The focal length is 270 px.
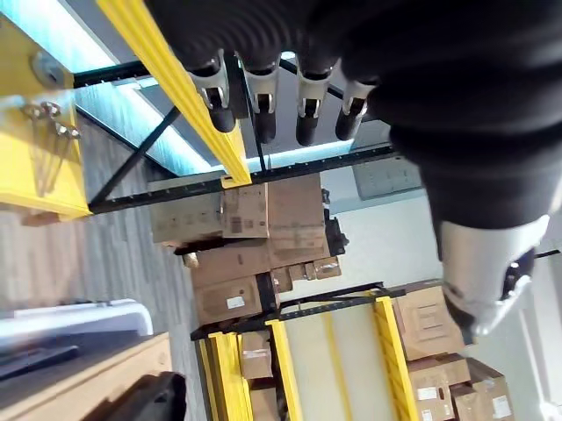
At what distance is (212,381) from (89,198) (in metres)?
1.045

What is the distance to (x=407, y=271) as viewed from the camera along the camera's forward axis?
1.747 meters

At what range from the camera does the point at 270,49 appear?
0.076 metres

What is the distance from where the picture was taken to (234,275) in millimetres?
1461

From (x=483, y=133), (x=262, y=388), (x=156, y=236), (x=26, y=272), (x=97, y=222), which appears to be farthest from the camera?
(x=262, y=388)

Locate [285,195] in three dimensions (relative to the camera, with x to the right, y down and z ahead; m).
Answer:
(0.000, -0.140, 1.251)

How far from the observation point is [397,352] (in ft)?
4.668

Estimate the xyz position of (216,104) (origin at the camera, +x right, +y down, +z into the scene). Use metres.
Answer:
(-0.035, -0.061, 0.139)

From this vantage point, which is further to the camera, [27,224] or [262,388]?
[262,388]

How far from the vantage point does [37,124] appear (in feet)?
1.866

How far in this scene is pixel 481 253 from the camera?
14.5cm

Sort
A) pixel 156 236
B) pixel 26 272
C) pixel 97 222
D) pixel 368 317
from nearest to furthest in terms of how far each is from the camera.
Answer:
1. pixel 26 272
2. pixel 97 222
3. pixel 156 236
4. pixel 368 317

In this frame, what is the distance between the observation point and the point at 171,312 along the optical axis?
47.26 inches

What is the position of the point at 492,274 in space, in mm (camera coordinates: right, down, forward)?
(120, 29, 162)

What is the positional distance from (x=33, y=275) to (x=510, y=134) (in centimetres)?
87.4

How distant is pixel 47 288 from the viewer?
676 millimetres

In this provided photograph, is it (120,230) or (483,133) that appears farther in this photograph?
(120,230)

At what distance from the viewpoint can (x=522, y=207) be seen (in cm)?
10.9

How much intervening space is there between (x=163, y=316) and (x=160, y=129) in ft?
2.537

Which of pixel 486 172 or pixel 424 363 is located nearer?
pixel 486 172

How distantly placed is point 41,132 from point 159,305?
2.459 ft

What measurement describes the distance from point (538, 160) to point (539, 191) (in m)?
0.021

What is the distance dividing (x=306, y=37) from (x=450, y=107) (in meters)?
0.044
